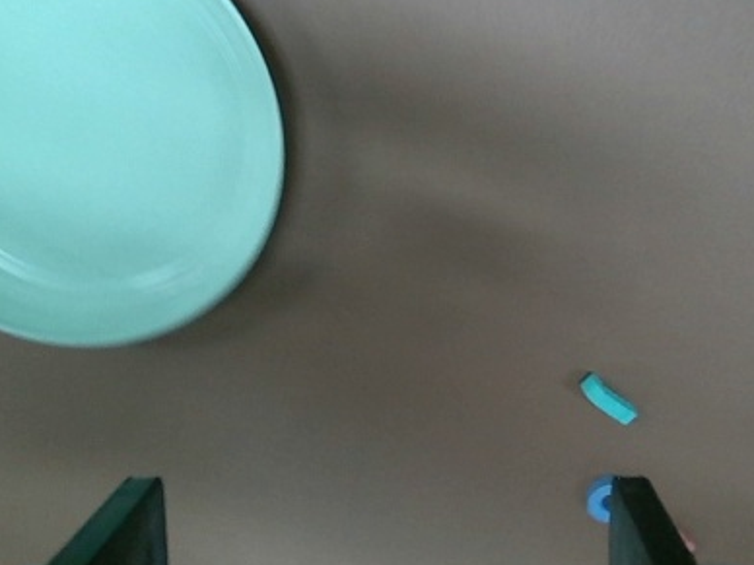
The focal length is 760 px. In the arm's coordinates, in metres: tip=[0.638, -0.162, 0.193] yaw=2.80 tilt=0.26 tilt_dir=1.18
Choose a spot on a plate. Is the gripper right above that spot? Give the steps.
Plate: at (49, 131)
Going straight down, the gripper lands at: (420, 195)
Offset right in the image: about -0.169 m
Offset up in the image: about 0.036 m
Image right, in the arm's axes = (cos(yaw), sin(yaw)) = (cos(2.80), sin(2.80)) = (-0.942, 0.335)
Image up, in the arm's axes = (-sin(yaw), cos(yaw)) = (-0.335, -0.942)
Move = offset right * image right + offset up * image up = -0.169 * (-0.942, 0.335) + 0.036 * (-0.335, -0.942) = (0.147, -0.091) m
Target = tip + move = (0.638, -0.162) + (0.147, -0.091) = (0.785, -0.253) m
Distance to move = sqrt(0.147^2 + (-0.091)^2) = 0.173 m
Lined up (within 0.02 m)? 0.173 >= 0.02, so no
